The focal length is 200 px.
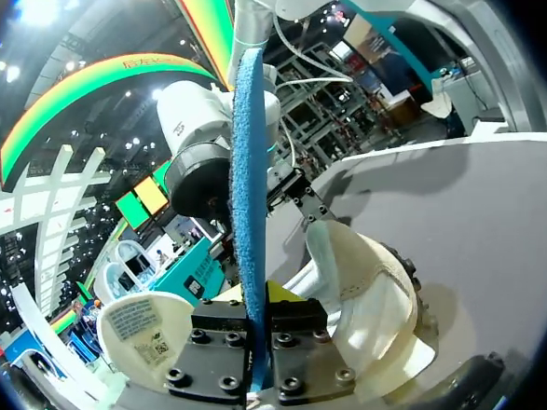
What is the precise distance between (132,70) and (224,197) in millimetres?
4835

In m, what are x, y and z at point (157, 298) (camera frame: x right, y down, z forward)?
(-0.077, 0.062, 0.103)

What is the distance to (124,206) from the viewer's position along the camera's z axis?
5664mm

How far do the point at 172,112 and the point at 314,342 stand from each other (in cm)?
29.1

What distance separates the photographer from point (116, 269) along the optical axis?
4031mm

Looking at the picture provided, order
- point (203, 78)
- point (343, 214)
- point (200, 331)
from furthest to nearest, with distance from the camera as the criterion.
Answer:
point (203, 78), point (343, 214), point (200, 331)

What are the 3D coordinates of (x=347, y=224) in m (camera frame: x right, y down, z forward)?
(0.133, 0.034, 0.337)

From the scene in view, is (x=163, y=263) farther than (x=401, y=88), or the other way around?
(x=163, y=263)

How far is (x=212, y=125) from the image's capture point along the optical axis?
0.21m

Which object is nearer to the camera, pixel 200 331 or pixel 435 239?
pixel 200 331

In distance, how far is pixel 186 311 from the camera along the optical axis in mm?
112

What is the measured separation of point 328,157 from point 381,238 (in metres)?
2.29

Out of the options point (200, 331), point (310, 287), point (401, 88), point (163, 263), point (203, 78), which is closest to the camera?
point (200, 331)

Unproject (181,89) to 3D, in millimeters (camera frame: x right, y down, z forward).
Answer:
(-143, -182, 247)

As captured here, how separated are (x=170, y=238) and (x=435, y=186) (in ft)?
22.59

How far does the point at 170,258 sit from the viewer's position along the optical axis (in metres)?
5.27

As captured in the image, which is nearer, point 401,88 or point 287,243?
point 287,243

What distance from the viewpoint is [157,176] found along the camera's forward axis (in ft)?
19.84

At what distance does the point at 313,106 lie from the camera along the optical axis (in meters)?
2.14

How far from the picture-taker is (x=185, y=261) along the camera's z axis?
1.573 feet

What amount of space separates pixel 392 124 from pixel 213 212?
9.861 feet

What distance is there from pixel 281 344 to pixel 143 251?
6734mm

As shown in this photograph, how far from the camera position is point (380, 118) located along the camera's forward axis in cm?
228.0
